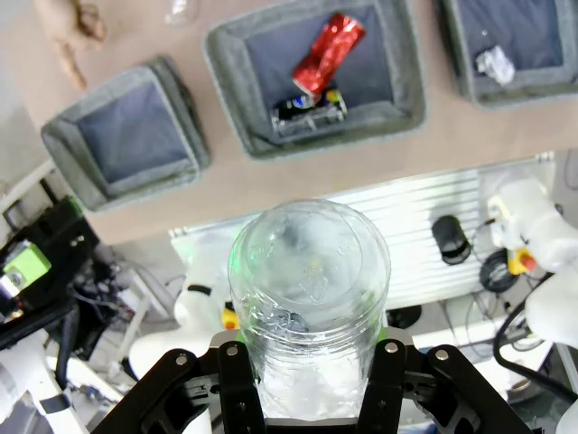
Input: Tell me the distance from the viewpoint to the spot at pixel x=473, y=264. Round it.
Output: 34in
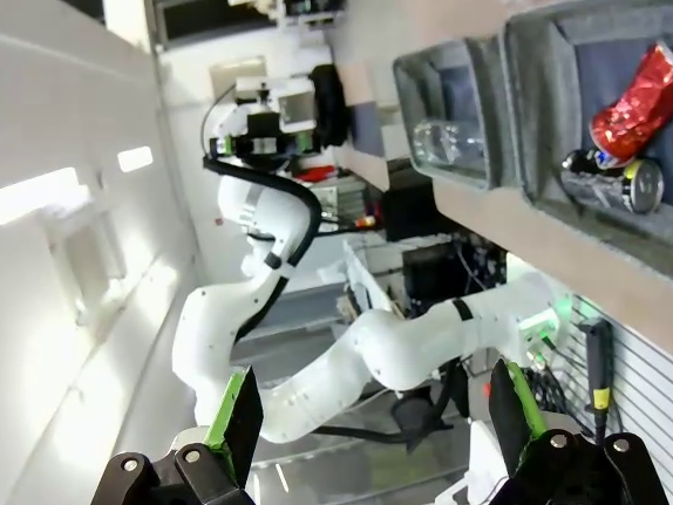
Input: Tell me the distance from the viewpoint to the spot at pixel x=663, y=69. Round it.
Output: 9in
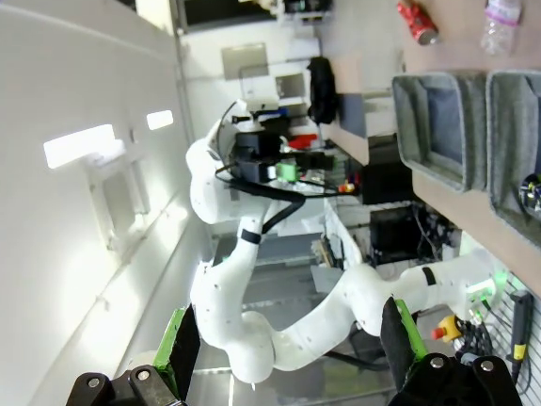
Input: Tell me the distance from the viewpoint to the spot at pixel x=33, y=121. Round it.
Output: 70in
